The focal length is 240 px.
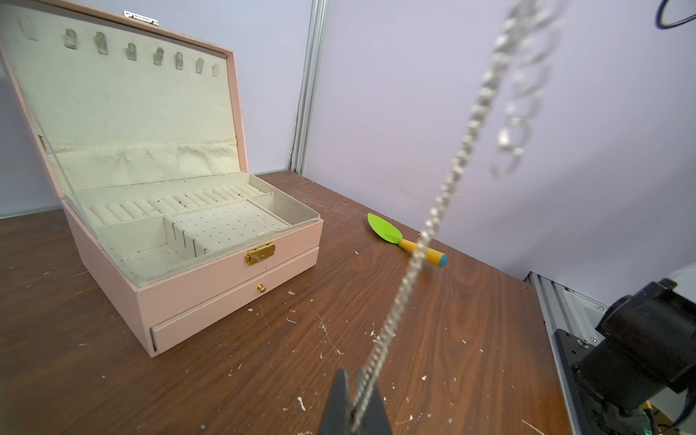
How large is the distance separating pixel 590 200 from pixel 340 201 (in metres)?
0.547

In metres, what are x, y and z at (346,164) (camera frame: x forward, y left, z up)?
(0.740, 0.005, 0.195)

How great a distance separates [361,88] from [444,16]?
0.229 meters

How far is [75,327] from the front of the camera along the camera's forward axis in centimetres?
22.6

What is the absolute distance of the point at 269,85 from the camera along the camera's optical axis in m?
0.624

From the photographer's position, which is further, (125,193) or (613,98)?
(613,98)

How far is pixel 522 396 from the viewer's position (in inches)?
11.70

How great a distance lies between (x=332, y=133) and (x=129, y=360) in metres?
0.661

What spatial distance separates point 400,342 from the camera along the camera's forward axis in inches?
12.36

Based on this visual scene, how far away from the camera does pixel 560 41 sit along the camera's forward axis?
0.461 meters

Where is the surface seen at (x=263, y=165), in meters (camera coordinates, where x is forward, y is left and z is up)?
(0.709, 0.248, 0.185)

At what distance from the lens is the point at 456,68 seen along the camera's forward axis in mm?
547

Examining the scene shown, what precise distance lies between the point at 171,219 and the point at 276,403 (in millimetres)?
243

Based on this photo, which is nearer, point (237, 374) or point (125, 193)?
point (237, 374)

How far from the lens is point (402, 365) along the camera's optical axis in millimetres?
287

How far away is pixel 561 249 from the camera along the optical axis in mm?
557

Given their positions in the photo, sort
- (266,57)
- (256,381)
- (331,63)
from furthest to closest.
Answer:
(331,63) → (266,57) → (256,381)
